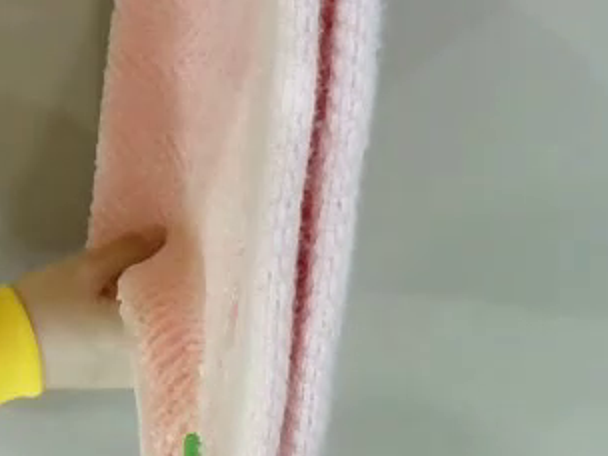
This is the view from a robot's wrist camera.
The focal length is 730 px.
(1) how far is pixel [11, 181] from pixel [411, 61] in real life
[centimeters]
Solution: About 29.2 cm.
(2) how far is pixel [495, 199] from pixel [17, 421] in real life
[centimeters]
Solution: About 39.1 cm.
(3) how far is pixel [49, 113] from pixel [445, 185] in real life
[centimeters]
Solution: About 27.7 cm.
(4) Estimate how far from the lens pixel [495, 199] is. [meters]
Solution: About 0.475 m.
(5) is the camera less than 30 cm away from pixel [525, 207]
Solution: Nope.
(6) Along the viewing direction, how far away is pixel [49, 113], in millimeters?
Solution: About 485 mm.
